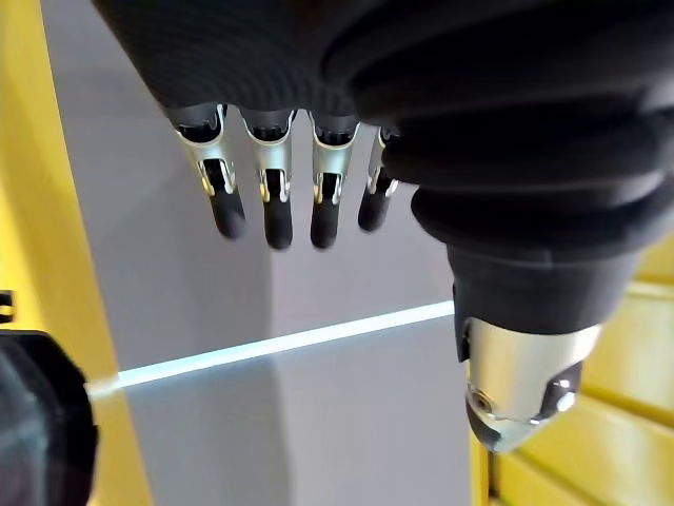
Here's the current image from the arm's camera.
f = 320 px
Is pixel (42, 416) nearer than 3in to the camera or not? Answer yes or no. No
From where this photo was taken, how far away is the housing at pixel (37, 423)? Reply in plain English. I'd say 6.8in.
What's nearer the camera in this picture, pixel (41, 164) or pixel (121, 249)? Reply in plain English. Looks like pixel (41, 164).
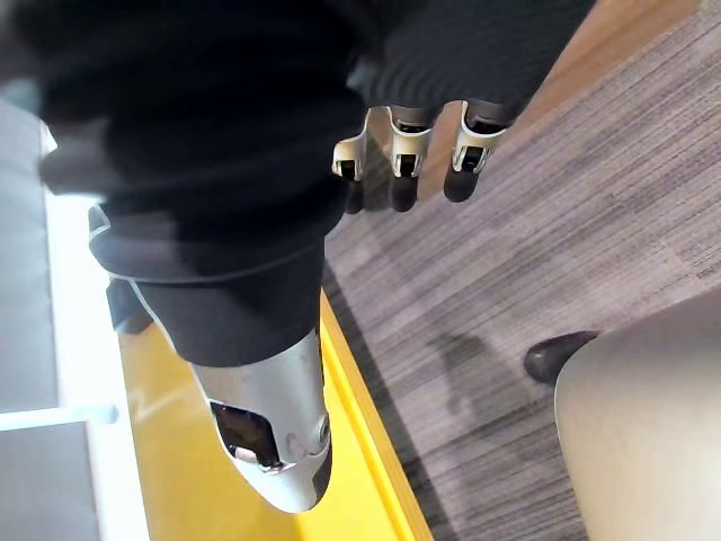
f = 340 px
Is pixel (63, 366) nearer than 75in to the camera or not? Answer yes or no. Yes
From where this photo was taken, how far away is the floor at pixel (541, 225)? Reply in plain English. I'd say 23.0in.
What's nearer the camera in this picture, pixel (708, 499) or pixel (510, 161)? Reply in plain English. Looks like pixel (708, 499).
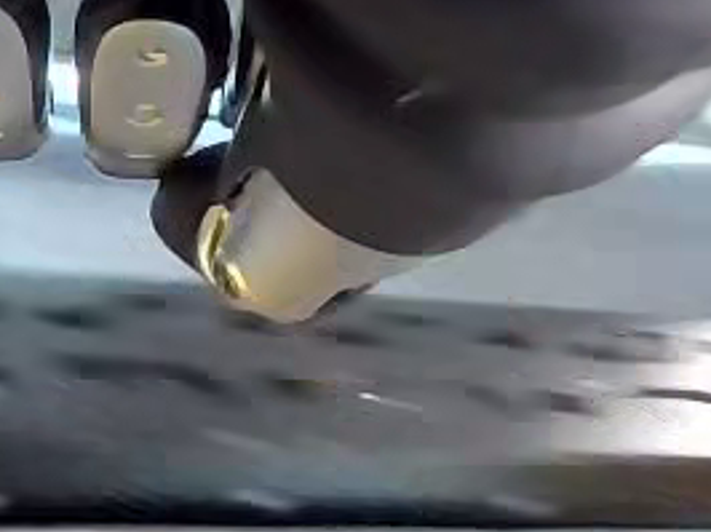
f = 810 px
Is the beam at pixel (116, 378) nearer than 3in to the camera or not? Answer yes or no. No
From where this photo was taken, how far away is pixel (559, 94)? Reply in plain English. I'd say 2.8in.
What's nearer the camera in this picture, pixel (255, 327) or pixel (386, 249)? Reply in plain English. Looks like pixel (386, 249).
